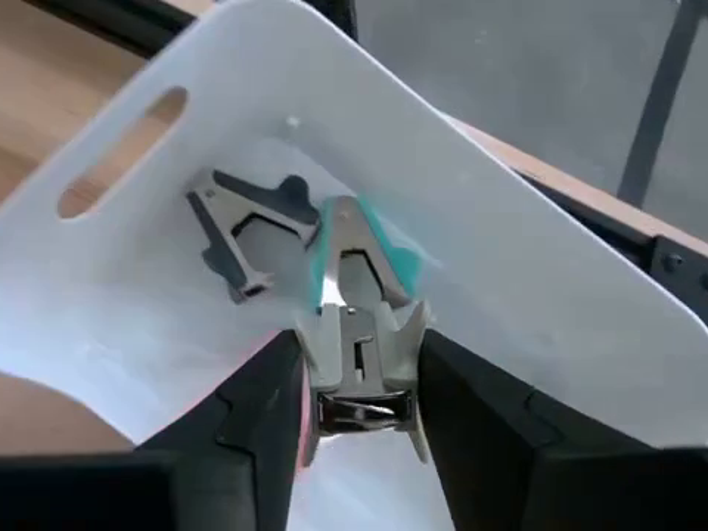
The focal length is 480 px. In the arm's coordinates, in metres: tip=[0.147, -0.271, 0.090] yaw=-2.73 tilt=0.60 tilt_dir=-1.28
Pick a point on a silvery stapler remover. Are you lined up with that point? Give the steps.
Silvery stapler remover: at (351, 342)
Going straight down, the gripper lands at: (365, 345)
Gap right in the image ≈ -0.003 m
Gap up in the image ≈ 0.000 m
Image right, in the arm's axes = (cos(yaw), sin(yaw)) = (cos(-2.73), sin(-2.73)) = (-0.916, -0.400)
Image up, in the arm's axes = (-sin(yaw), cos(yaw)) = (0.400, -0.916)
Move = gap right * image right + gap up * image up = -0.003 * (-0.916, -0.400) + 0.000 * (0.400, -0.916) = (0.003, 0.001) m
New position = tip + move = (0.147, -0.271) + (0.003, 0.001) = (0.150, -0.270) m
Length of the move = sqrt(0.003^2 + 0.001^2) = 0.003 m
Lined up (within 0.02 m)? 0.003 < 0.02, so yes
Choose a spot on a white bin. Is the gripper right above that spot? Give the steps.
White bin: at (531, 280)
Going straight down, the gripper lands at: (365, 345)
Gap right in the image ≈ 0.076 m
Gap up in the image ≈ 0.029 m
Image right, in the arm's axes = (cos(yaw), sin(yaw)) = (cos(-2.73), sin(-2.73)) = (-0.916, -0.400)
Image up, in the arm's axes = (-sin(yaw), cos(yaw)) = (0.400, -0.916)
Move = gap right * image right + gap up * image up = 0.076 * (-0.916, -0.400) + 0.029 * (0.400, -0.916) = (-0.058, -0.057) m
New position = tip + move = (0.147, -0.271) + (-0.058, -0.057) = (0.089, -0.328) m
Length of the move = sqrt((-0.058)^2 + (-0.057)^2) = 0.081 m
Lined up (within 0.02 m)? 0.081 >= 0.02, so no
